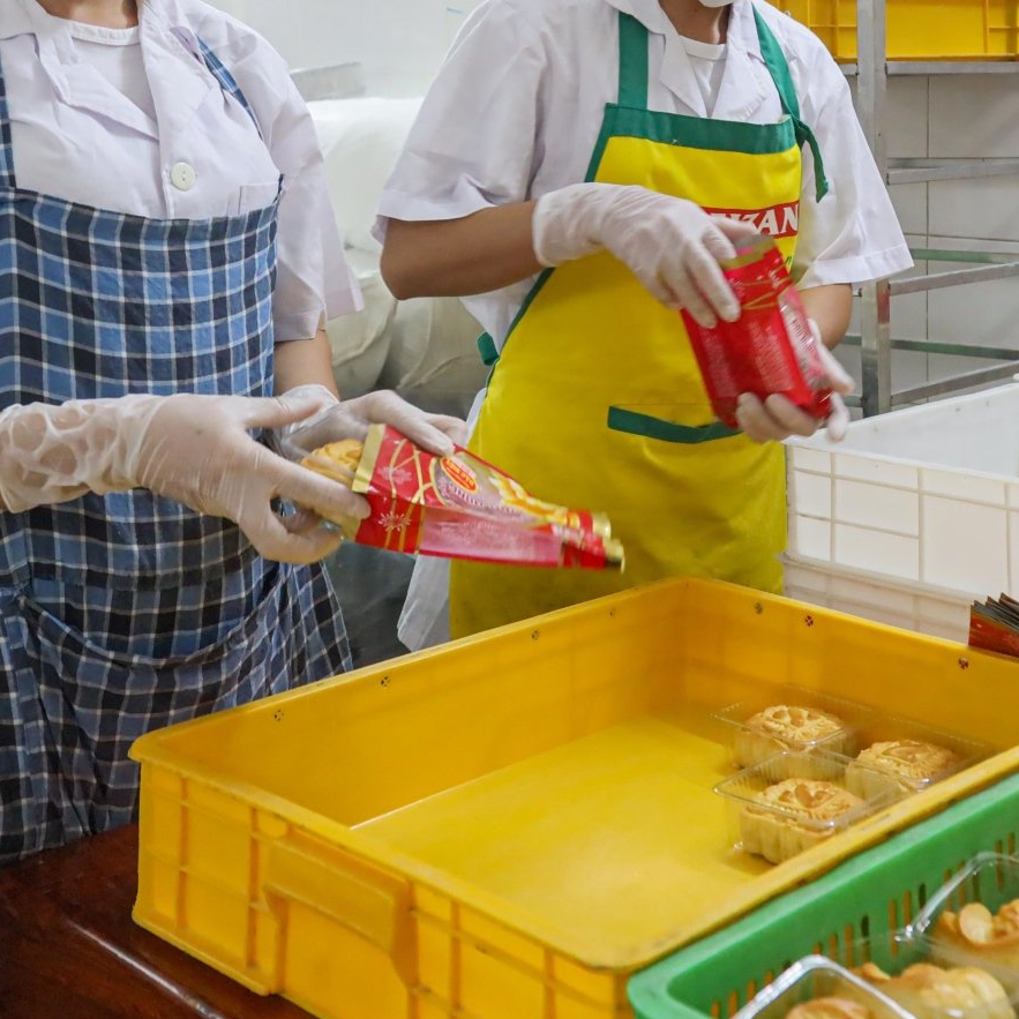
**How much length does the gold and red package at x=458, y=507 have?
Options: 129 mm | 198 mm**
198 mm

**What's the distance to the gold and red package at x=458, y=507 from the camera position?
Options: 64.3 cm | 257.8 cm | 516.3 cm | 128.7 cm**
128.7 cm

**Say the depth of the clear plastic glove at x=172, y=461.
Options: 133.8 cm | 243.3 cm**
133.8 cm

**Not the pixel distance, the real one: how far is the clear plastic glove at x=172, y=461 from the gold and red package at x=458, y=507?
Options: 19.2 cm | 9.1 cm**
19.2 cm

